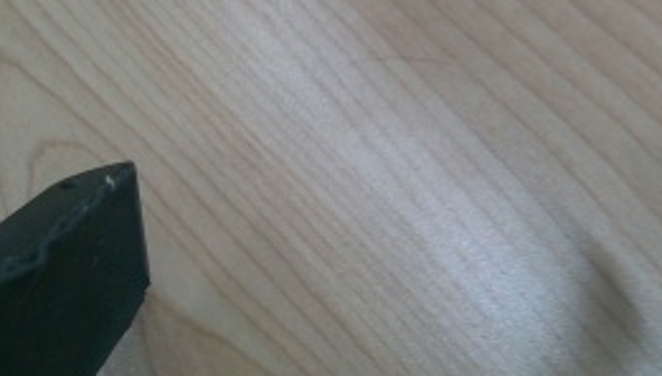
### Does the spot at pixel [29, 207] lie beyond 13cm of the camera? Yes or no?
no

### What's the distance to the spot at pixel [97, 250] from the camera position?
7.7cm

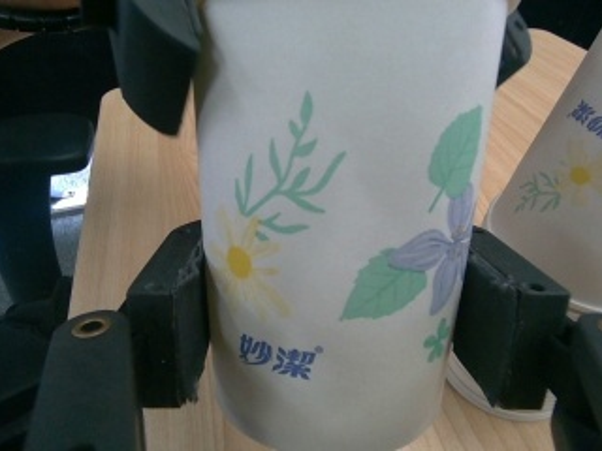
### Does the spot at pixel [51, 311] lie beyond 50cm of the camera? Yes or no?
no

### What's the distance to the spot at pixel [320, 171] from the camera position?
6.1cm

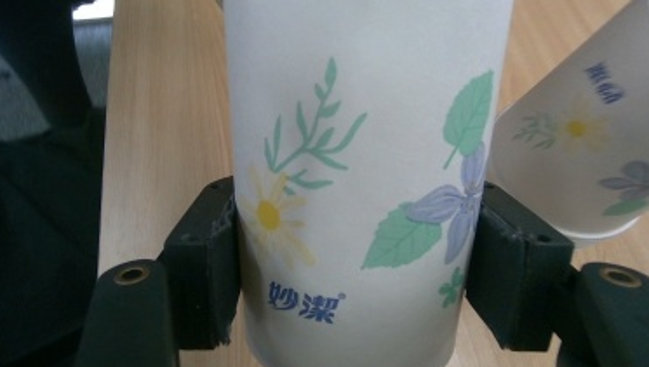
### Does the spot at pixel [373, 261] lie beyond 16cm of the camera? Yes or no?
no

### What's the distance to the spot at pixel [190, 91] from the camera position?
30.0cm

